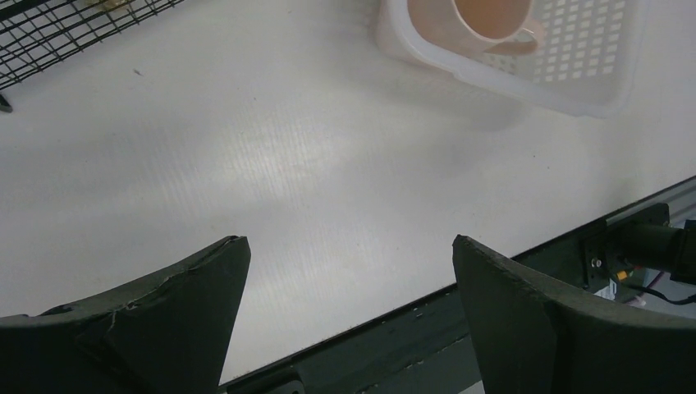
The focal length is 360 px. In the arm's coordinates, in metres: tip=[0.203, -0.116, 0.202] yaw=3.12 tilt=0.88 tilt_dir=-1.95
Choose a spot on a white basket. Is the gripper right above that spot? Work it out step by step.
White basket: pixel (574, 78)
Where the gripper would land: (269, 209)
Offset right in the picture ≈ 0.302 m
Offset up in the picture ≈ 0.133 m
Picture right, in the arm's axes = (cos(yaw), sin(yaw)) = (cos(3.12), sin(3.12)) = (-1.000, 0.022)
Picture up, in the arm's axes = (-sin(yaw), cos(yaw)) = (-0.022, -1.000)
Move = offset right × picture right + offset up × picture up = 0.302 × (-1.000, 0.022) + 0.133 × (-0.022, -1.000) = (-0.305, -0.126) m
Goal = tip + move = (0.203, -0.116) + (-0.305, -0.126) = (-0.102, -0.242) m
Distance to move = √((-0.305)² + (-0.126)²) = 0.330 m
Lined up (within 0.02 m)? 0.330 ≥ 0.02, so no
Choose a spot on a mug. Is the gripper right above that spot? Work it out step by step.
Mug: pixel (494, 26)
Where the gripper would land: (269, 209)
Offset right in the picture ≈ 0.171 m
Offset up in the picture ≈ 0.155 m
Picture right, in the arm's axes = (cos(yaw), sin(yaw)) = (cos(3.12), sin(3.12)) = (-1.000, 0.022)
Picture up, in the arm's axes = (-sin(yaw), cos(yaw)) = (-0.022, -1.000)
Move = offset right × picture right + offset up × picture up = 0.171 × (-1.000, 0.022) + 0.155 × (-0.022, -1.000) = (-0.174, -0.151) m
Goal = tip + move = (0.203, -0.116) + (-0.174, -0.151) = (0.029, -0.267) m
Distance to move = √((-0.174)² + (-0.151)²) = 0.230 m
Lined up (within 0.02 m)? 0.230 ≥ 0.02, so no
